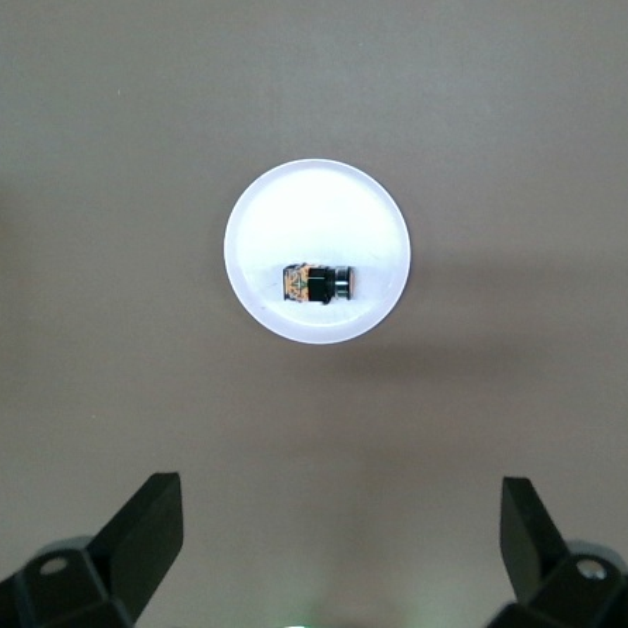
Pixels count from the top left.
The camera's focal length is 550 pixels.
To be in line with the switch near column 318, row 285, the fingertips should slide 1.9 in left.
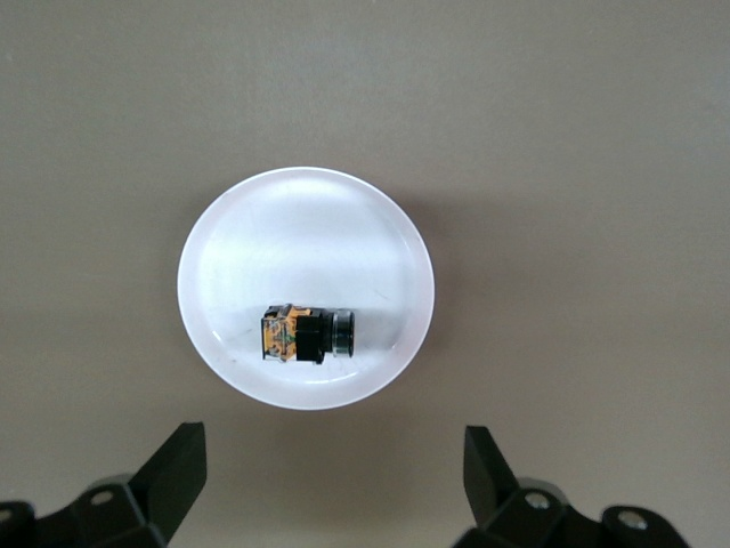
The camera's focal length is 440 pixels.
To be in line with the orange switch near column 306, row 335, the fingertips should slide 1.2 in left.
